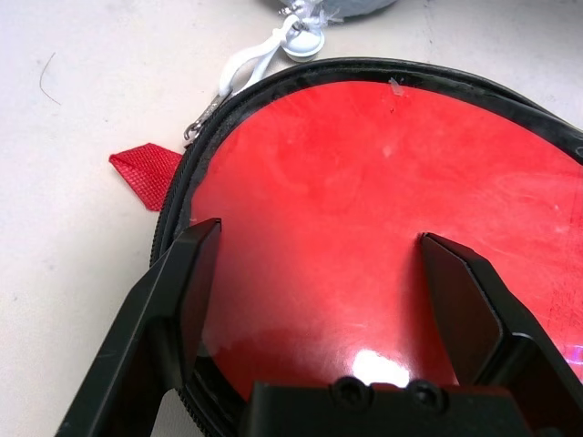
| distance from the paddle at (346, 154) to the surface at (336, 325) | 69 mm |
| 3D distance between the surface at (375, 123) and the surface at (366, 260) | 63 mm |
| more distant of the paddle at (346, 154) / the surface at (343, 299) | The paddle at (346, 154) |
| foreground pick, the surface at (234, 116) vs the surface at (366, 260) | The surface at (366, 260) |
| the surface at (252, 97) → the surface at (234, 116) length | 13 mm |
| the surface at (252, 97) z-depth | 157 mm |
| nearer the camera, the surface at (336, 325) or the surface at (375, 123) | The surface at (336, 325) |
